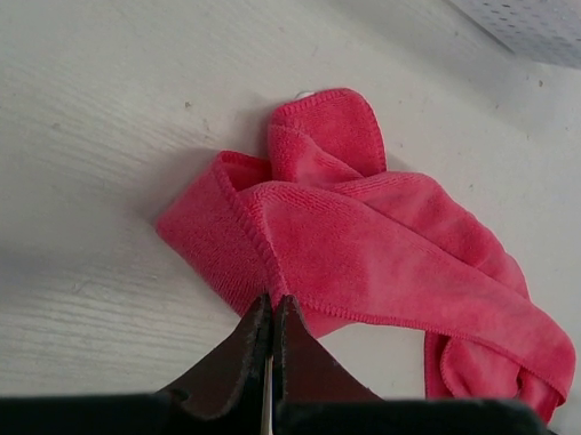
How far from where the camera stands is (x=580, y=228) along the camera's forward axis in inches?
18.83

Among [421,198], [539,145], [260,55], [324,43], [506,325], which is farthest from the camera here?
[539,145]

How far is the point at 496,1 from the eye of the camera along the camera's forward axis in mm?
253

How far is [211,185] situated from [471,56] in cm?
23.3

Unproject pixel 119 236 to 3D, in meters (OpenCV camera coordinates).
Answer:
(-0.074, 0.009, 0.196)

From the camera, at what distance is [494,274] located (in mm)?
340

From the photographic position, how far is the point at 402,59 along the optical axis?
0.278 m

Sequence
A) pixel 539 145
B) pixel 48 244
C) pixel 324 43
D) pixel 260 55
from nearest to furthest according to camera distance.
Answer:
1. pixel 48 244
2. pixel 260 55
3. pixel 324 43
4. pixel 539 145

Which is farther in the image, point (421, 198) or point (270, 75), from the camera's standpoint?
point (421, 198)

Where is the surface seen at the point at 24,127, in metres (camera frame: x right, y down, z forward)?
(-0.100, -0.034, 0.169)

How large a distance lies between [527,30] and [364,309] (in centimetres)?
20.4

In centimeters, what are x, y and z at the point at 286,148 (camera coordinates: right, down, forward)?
(-0.2, -3.3, 21.9)

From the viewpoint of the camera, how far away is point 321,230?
226 mm

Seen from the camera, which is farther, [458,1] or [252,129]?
[458,1]

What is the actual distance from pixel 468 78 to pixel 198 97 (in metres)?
0.210

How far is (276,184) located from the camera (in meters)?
0.204

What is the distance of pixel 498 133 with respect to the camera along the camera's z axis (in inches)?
13.89

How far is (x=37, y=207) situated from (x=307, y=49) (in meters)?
0.150

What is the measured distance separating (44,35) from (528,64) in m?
0.354

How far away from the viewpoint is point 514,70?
35.2 centimetres

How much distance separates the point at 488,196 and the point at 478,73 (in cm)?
9.9

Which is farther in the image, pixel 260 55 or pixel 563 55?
pixel 563 55

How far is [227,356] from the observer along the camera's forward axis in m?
0.091
